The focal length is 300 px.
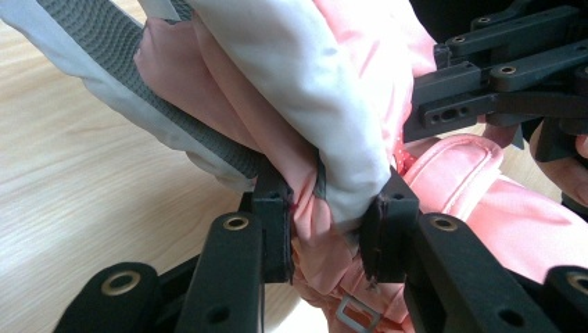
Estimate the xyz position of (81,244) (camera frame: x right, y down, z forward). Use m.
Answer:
(-0.124, 0.045, 0.173)

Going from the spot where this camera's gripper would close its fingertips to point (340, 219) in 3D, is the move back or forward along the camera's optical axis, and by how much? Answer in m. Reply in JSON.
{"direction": "back", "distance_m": 0.029}

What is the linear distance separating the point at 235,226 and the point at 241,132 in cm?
2.7

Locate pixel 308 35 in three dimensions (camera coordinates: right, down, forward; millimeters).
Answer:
(3, -25, 58)

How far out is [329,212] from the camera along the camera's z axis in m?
0.08

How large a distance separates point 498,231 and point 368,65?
0.202ft

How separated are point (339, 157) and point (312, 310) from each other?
0.557 feet

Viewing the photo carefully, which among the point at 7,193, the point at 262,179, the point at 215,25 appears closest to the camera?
the point at 215,25

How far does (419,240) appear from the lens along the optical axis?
0.07 m

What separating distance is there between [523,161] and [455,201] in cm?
37.5

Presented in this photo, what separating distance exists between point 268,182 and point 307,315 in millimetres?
158

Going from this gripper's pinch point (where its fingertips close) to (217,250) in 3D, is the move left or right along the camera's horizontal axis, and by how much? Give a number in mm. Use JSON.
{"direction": "left", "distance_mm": 26}

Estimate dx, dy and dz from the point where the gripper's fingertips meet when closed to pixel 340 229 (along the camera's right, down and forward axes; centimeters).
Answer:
(0.4, 1.1, -2.7)

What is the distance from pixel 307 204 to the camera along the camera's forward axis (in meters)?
0.08

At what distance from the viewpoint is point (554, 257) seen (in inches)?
3.23

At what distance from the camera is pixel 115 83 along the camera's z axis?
8.4 centimetres

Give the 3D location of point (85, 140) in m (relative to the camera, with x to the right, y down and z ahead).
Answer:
(-0.137, -0.017, 0.195)

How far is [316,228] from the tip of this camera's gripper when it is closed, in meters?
0.03

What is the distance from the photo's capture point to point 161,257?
18.6cm

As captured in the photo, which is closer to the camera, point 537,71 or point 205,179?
point 537,71

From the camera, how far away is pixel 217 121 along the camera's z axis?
8.5 cm

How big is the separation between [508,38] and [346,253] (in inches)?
4.64

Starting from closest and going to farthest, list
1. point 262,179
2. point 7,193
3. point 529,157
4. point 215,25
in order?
point 215,25
point 262,179
point 7,193
point 529,157

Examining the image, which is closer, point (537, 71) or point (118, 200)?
point (537, 71)

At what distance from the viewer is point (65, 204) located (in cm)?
17.8

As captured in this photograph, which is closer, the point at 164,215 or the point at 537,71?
the point at 537,71

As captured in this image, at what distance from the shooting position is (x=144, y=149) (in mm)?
208
